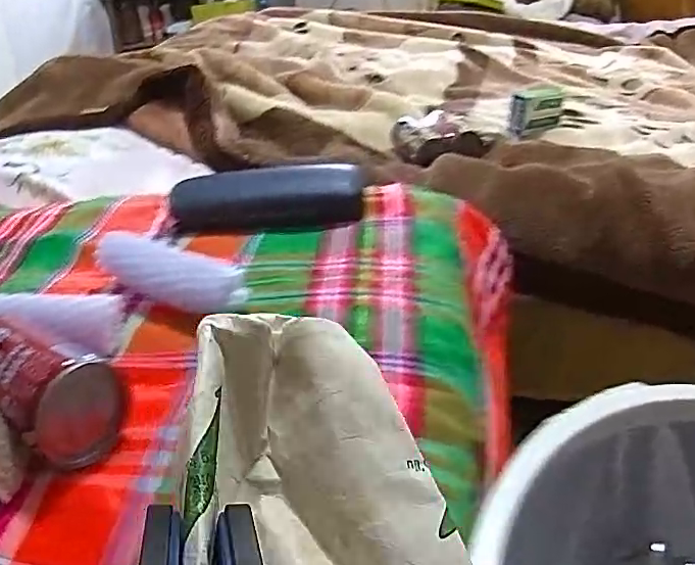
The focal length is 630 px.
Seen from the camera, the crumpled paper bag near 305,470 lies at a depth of 4.9 inches.
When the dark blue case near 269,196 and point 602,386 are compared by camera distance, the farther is point 602,386.
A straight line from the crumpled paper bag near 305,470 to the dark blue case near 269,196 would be 13.4 inches long.
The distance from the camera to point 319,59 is 44.0 inches.
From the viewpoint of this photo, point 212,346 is 5.3 inches away.
